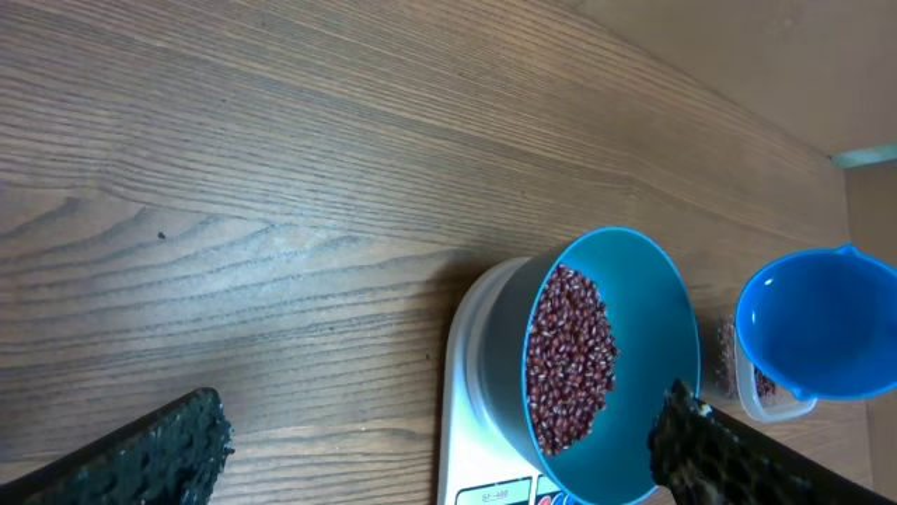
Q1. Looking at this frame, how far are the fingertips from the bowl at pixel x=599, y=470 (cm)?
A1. Roughly 25 cm.

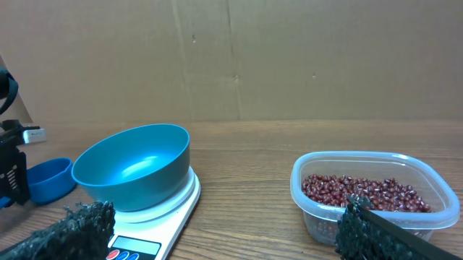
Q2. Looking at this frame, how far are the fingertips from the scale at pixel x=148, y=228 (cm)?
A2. Roughly 26 cm.

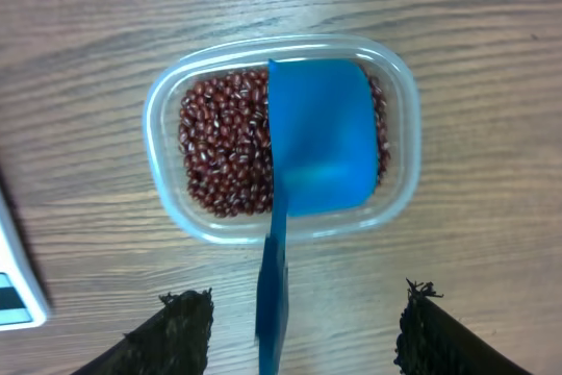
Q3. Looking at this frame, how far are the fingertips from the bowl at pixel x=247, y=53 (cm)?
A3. Roughly 14 cm.

